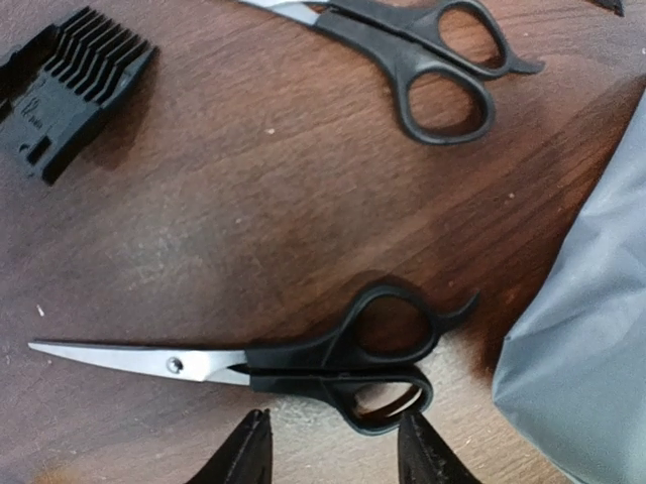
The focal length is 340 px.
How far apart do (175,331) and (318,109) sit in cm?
8.1

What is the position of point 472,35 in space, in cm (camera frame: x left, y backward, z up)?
(-4.6, -9.0, 7.1)

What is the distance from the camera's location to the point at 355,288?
10.1 centimetres

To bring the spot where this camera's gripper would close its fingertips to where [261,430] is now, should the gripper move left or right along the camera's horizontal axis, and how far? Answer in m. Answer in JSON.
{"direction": "left", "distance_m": 0.022}

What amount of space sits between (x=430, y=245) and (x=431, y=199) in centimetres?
1.4

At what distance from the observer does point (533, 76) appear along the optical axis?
9.4 cm

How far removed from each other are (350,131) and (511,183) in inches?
2.17

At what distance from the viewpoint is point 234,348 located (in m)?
0.102

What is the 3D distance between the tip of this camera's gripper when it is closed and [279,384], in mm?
22

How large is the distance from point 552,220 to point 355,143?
0.075 m

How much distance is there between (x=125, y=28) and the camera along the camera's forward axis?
0.258 feet

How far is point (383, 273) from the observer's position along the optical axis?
10.1 cm

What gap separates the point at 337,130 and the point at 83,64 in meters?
0.085

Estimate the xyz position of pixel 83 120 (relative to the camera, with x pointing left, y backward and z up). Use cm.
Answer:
(6.9, -7.2, 3.6)

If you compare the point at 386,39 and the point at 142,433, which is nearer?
the point at 386,39

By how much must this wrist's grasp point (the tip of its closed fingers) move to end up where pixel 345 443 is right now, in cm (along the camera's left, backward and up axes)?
(-0.4, -1.9, -1.8)

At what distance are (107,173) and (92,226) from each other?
0.058 feet

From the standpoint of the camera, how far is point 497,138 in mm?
97

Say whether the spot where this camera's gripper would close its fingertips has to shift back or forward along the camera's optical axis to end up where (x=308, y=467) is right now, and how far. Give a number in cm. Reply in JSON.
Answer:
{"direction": "forward", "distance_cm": 2.0}

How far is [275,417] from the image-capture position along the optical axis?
10.7cm

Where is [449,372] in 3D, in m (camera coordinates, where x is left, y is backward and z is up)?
(-0.041, -0.110, -0.042)

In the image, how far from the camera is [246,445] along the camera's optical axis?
7.4 centimetres

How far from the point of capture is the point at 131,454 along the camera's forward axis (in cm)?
10.7
